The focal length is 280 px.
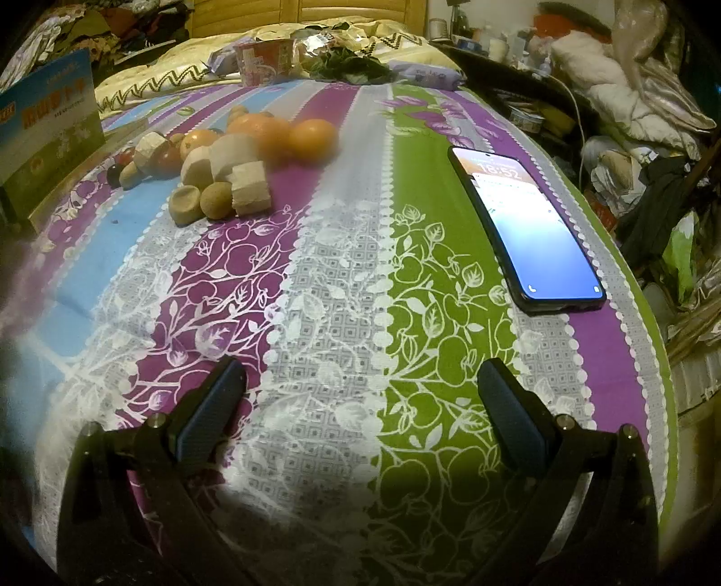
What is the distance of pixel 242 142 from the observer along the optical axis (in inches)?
5.74

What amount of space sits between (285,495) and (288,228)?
13.0 cm

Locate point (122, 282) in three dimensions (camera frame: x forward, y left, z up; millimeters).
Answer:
(122, 139, 2)

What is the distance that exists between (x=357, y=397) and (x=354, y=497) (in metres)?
0.037

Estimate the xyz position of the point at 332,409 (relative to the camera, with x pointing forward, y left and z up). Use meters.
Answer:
(0.091, 0.008, -0.044)

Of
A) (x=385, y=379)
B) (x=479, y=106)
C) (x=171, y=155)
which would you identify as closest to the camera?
(x=385, y=379)

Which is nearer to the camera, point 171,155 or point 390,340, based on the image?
point 390,340

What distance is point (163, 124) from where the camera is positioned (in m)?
0.282

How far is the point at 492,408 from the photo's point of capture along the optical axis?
3.43 inches

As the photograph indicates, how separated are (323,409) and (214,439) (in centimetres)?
4.1

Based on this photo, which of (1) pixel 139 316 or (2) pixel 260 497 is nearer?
(2) pixel 260 497

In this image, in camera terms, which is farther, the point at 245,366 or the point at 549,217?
the point at 549,217

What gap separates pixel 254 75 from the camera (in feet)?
1.315

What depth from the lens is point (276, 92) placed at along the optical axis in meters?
0.369

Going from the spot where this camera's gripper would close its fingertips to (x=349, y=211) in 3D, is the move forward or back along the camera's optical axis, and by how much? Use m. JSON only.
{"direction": "forward", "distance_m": 0.029}

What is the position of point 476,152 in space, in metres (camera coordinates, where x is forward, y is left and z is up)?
(0.207, -0.106, 0.118)

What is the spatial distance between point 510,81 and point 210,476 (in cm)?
127.8

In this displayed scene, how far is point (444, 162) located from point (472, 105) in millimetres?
252

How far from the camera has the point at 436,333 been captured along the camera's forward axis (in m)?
0.111

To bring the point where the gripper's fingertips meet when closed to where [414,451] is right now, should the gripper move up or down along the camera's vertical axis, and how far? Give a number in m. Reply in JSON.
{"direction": "down", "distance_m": 0.020}

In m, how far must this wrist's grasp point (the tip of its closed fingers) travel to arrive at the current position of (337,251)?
0.056

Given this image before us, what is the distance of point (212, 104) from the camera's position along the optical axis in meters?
0.344

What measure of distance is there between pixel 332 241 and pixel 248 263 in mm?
45

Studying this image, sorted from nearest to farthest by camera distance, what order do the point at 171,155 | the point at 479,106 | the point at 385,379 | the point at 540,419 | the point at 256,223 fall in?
the point at 540,419 → the point at 385,379 → the point at 256,223 → the point at 171,155 → the point at 479,106

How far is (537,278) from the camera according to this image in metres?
0.124

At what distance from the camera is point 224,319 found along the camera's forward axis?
0.113 metres

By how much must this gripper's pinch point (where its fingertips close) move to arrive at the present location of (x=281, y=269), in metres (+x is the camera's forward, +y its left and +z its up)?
(0.003, 0.038, 0.045)
